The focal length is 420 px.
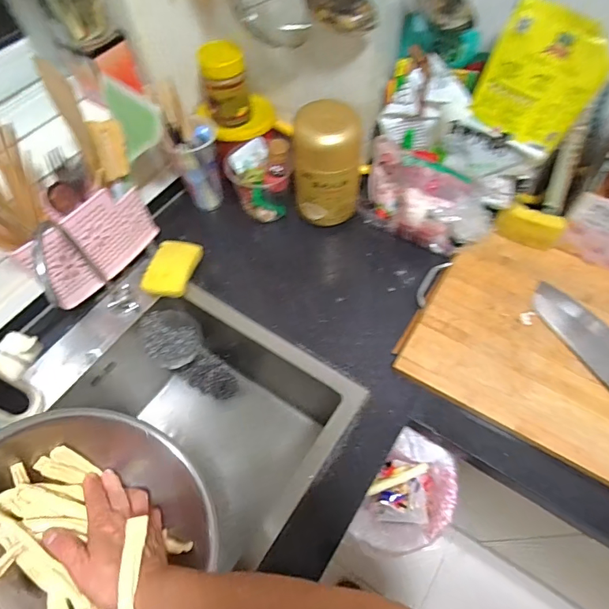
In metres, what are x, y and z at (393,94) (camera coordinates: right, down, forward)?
(0.141, -0.331, 0.674)

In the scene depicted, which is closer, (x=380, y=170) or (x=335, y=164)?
(x=335, y=164)

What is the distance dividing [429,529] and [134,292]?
0.571m

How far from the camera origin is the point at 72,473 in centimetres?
48.5

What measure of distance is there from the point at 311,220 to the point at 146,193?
0.292 m

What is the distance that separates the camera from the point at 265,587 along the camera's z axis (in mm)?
329

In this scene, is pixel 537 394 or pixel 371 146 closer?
pixel 537 394

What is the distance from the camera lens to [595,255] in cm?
67.4

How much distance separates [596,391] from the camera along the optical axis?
57.9 centimetres

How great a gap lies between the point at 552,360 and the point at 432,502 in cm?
27.7

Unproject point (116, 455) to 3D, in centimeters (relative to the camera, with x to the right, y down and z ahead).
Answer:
(-22.4, 18.0, 51.6)

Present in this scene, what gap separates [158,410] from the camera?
78.4 centimetres

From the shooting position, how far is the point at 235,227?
32.09 inches

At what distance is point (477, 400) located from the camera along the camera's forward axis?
578 mm

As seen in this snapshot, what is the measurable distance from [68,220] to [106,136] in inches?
4.80

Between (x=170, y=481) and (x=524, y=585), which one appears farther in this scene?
(x=524, y=585)

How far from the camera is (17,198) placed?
22.15 inches

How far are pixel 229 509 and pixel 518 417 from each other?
19.39 inches

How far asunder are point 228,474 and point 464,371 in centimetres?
44.2

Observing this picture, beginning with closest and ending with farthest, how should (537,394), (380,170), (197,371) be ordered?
(537,394) → (380,170) → (197,371)

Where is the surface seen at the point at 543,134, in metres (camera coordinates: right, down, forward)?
(0.343, -0.243, 0.596)

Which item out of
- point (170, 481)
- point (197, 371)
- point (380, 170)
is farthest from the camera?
point (197, 371)

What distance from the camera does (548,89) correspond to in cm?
55.7
